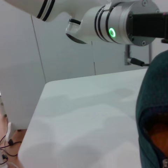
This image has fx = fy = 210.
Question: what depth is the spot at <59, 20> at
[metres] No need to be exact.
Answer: Depth: 1.28 metres.

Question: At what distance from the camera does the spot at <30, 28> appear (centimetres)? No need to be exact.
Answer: Maybe 134 centimetres.

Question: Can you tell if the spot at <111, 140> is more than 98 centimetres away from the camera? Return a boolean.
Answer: false

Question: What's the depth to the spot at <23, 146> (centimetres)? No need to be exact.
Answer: 41 centimetres, roughly.

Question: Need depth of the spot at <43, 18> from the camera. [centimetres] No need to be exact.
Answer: Close to 43 centimetres.

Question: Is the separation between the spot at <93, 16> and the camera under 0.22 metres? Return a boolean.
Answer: false

